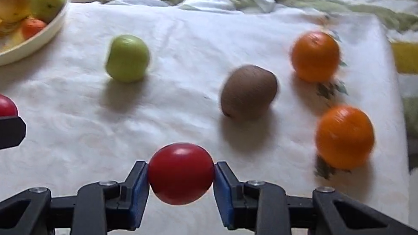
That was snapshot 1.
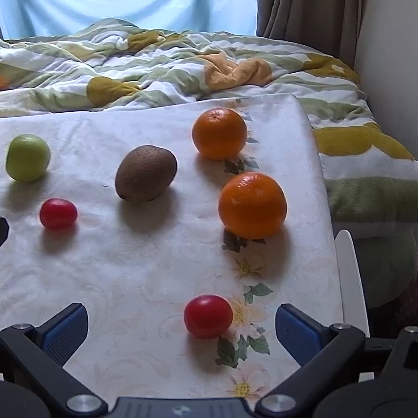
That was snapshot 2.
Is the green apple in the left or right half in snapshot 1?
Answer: left
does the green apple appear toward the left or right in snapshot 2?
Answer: left
